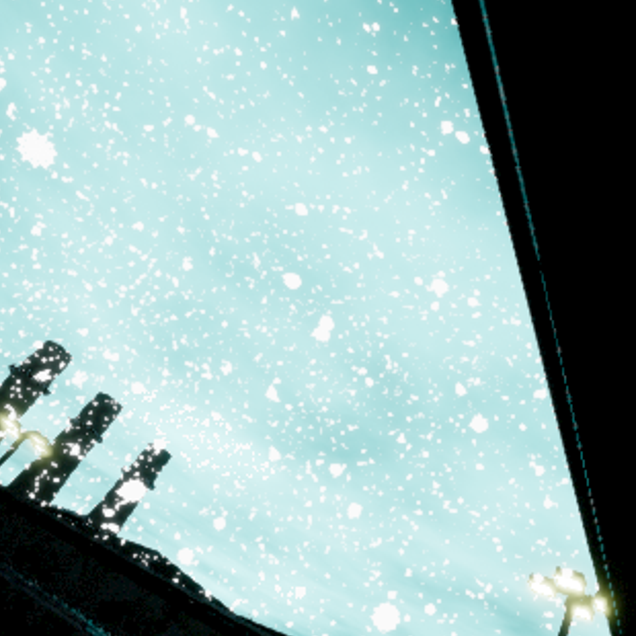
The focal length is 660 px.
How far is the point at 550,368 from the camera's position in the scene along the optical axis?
2.99 m

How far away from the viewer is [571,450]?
338 cm

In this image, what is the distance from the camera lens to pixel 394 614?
331cm

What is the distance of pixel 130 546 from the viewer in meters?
70.9

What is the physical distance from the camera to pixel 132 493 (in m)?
4.16

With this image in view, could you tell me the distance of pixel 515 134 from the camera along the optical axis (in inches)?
86.7

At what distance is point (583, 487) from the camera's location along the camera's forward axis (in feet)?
11.7
